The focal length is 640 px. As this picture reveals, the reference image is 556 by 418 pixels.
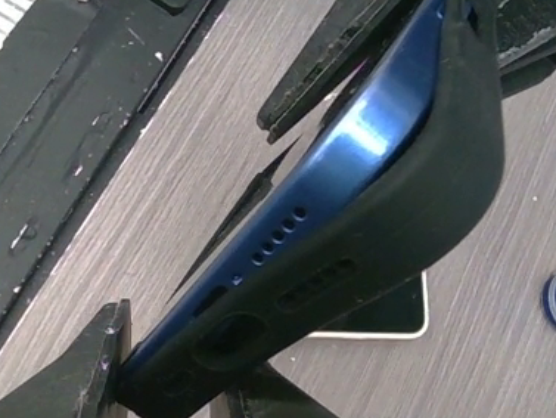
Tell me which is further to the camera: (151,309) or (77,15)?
(77,15)

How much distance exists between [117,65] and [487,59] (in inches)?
15.54

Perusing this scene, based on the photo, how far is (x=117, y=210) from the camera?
430mm

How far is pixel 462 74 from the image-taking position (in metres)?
0.086

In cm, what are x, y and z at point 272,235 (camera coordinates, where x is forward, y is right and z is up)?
(8.3, -0.1, -0.3)

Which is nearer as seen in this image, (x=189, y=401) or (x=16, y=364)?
(x=189, y=401)

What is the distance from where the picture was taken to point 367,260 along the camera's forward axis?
82 mm

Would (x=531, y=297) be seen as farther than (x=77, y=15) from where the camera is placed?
Yes

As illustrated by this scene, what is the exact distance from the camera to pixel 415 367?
1.558 ft

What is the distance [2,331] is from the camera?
38.8cm

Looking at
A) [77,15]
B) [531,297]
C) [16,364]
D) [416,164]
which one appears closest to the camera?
[416,164]

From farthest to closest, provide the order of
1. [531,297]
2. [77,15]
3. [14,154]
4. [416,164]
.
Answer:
[531,297] > [77,15] > [14,154] > [416,164]

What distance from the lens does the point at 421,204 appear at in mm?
78

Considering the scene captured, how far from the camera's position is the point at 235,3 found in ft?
1.632

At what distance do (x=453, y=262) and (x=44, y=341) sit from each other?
1.004 ft

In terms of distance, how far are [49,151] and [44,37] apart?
8.3 centimetres

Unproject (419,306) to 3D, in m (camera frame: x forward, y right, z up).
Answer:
(0.476, 0.100, -0.071)

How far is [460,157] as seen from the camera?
0.079 m

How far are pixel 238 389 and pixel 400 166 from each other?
44mm

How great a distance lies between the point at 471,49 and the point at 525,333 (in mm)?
463

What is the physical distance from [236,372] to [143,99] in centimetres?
38.2

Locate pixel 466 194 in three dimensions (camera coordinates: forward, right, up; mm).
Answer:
(81, 22, 2)

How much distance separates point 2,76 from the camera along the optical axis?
422 millimetres
